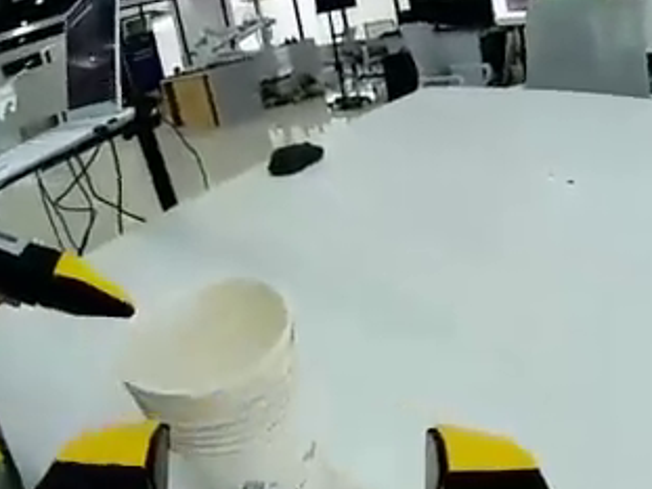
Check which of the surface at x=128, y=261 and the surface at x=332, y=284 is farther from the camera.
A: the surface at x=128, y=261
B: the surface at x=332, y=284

A

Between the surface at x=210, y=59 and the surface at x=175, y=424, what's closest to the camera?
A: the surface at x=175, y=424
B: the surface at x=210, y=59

A

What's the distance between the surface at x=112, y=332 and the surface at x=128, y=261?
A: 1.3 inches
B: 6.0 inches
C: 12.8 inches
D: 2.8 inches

B

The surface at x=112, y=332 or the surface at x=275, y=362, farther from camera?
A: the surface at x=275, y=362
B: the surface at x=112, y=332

B

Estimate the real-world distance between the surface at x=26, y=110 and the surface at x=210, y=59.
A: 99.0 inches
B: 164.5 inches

A

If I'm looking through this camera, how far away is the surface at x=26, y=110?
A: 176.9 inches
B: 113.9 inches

A

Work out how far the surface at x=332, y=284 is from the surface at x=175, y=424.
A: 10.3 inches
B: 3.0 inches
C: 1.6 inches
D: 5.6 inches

A

